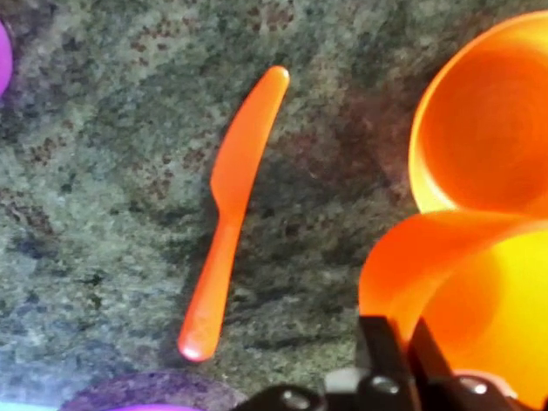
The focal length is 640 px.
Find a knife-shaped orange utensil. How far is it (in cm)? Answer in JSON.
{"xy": [251, 127], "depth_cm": 33.4}
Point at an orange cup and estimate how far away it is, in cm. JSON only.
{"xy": [537, 127], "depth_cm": 34.1}
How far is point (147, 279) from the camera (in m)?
0.37
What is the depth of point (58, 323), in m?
0.38
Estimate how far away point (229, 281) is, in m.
0.37
